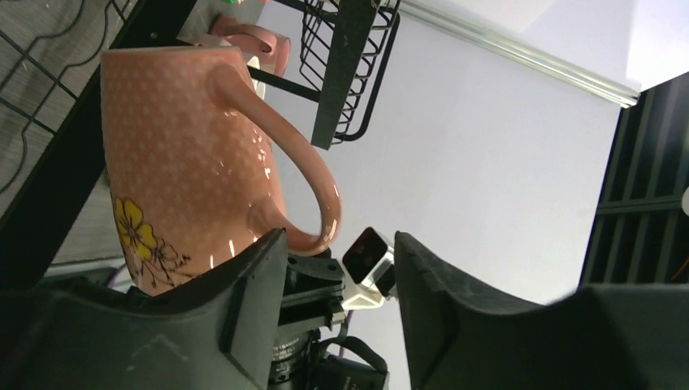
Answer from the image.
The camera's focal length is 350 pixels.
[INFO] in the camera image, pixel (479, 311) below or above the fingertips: below
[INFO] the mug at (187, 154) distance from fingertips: 0.070 m
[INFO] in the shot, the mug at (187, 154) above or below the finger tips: above
